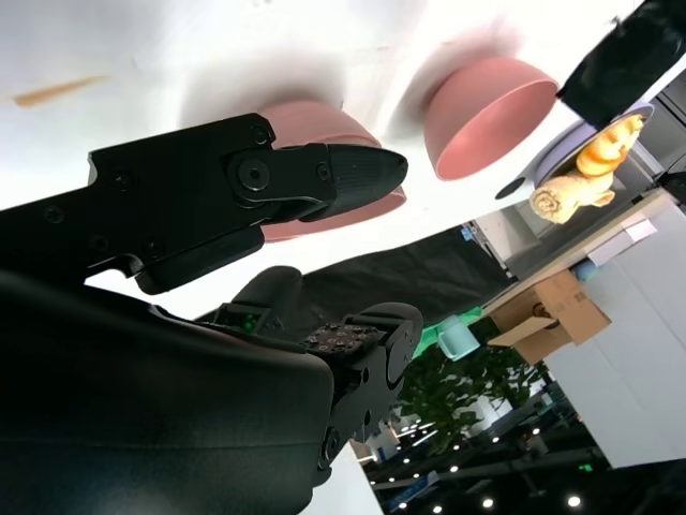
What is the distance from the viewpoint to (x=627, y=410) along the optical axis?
1.883 meters

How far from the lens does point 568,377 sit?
2.061 meters

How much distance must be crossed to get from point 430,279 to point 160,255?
3.074 feet

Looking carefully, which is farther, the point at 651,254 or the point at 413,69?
the point at 651,254

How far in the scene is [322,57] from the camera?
27.4cm

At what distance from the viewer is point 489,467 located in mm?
5015

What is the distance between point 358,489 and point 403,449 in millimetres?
3720

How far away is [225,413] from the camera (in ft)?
0.225

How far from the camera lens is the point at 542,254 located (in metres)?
1.650

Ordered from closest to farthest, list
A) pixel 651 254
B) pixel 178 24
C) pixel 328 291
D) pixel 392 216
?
1. pixel 178 24
2. pixel 392 216
3. pixel 328 291
4. pixel 651 254

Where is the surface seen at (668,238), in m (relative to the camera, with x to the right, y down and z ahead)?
(1.180, -0.079, 1.527)

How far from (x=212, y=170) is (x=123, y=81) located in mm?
178

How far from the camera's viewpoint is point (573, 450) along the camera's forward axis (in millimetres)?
4350

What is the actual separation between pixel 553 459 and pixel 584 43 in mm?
5057

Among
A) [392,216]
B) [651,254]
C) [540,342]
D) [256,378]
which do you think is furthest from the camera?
[540,342]

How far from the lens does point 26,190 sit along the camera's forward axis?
255 mm

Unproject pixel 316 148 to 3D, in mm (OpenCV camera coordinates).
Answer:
(-7, -28, 107)

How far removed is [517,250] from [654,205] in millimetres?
481

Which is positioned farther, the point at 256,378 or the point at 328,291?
the point at 328,291

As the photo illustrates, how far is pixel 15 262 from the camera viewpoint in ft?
0.213

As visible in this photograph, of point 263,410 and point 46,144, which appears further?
point 46,144

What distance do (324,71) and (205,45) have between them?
0.087 meters

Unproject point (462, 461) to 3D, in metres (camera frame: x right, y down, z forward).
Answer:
(1.466, 2.530, 5.275)
